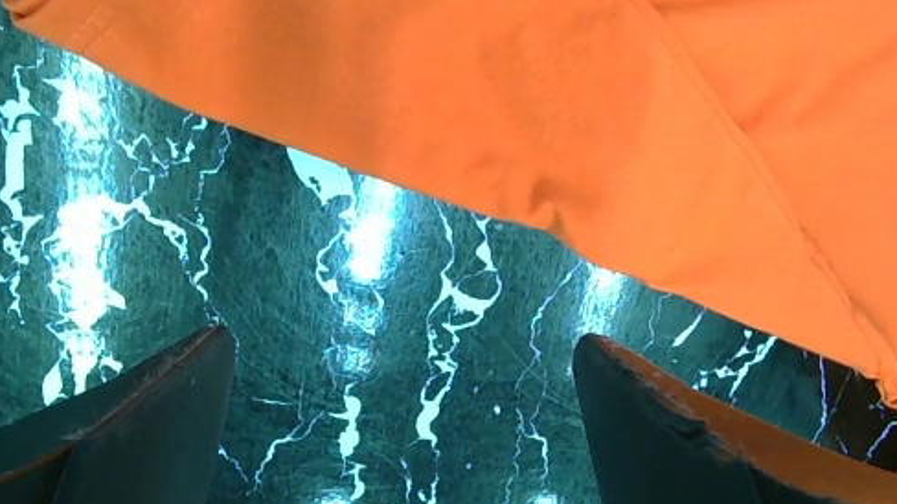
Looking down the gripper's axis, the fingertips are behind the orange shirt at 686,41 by 14.5 cm.
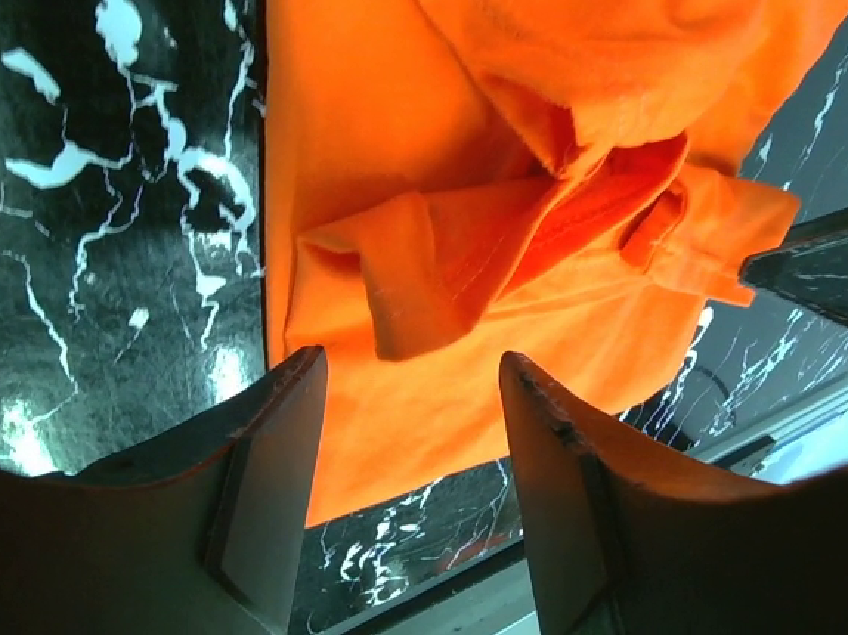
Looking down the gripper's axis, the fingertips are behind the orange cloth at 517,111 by 5.2 cm.
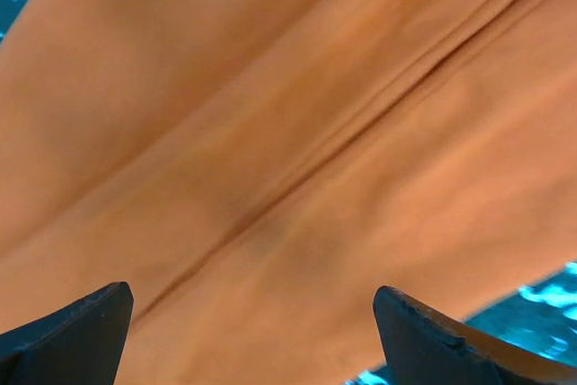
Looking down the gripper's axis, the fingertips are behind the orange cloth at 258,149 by 5.2 cm.
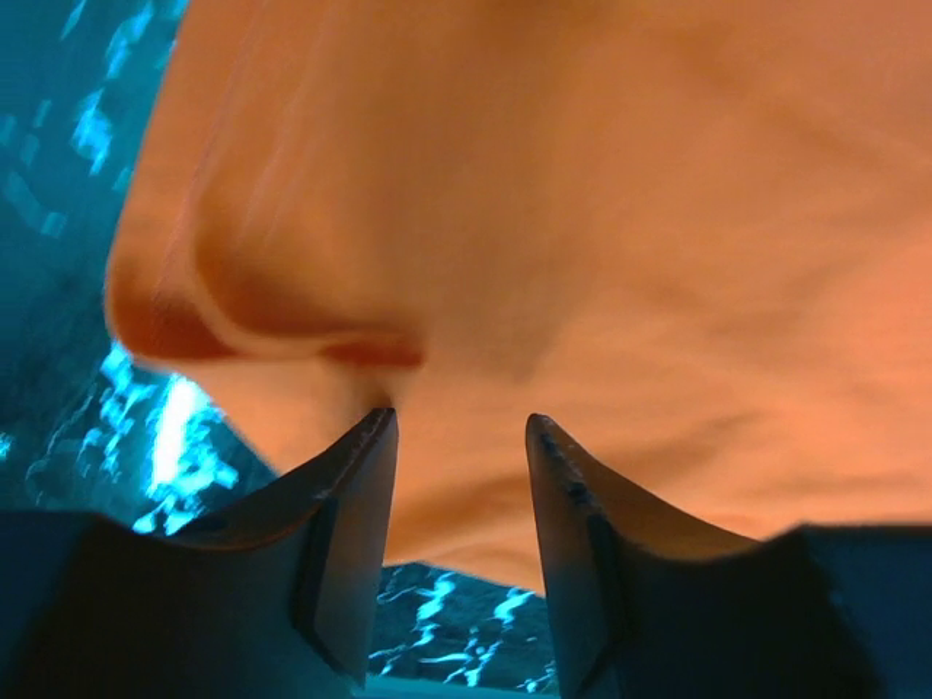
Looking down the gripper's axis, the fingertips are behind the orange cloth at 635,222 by 3.2 cm.
